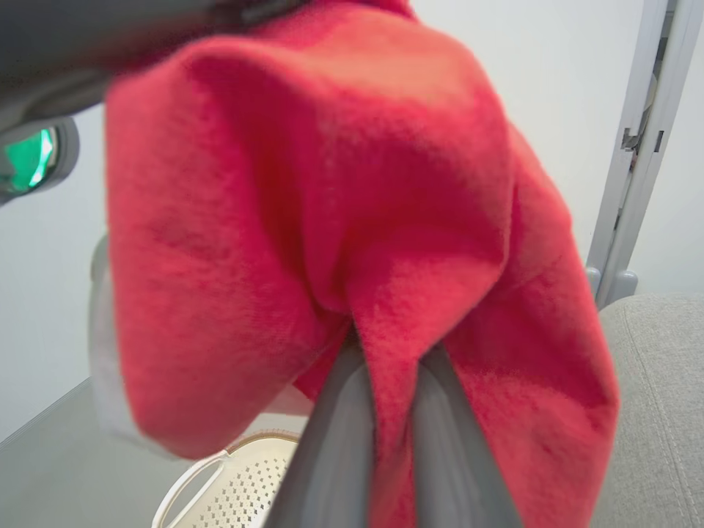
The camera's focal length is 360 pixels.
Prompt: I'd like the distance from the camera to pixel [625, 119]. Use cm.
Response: I'd estimate 55.0 centimetres.

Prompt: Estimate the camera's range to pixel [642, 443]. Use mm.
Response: 270 millimetres.

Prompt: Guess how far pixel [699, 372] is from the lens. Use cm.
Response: Estimated at 28.8 centimetres.

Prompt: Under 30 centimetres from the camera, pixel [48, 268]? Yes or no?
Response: No.

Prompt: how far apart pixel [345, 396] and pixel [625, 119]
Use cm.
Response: Best guess: 71.0 centimetres.

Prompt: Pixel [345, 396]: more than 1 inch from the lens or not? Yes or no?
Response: Yes.

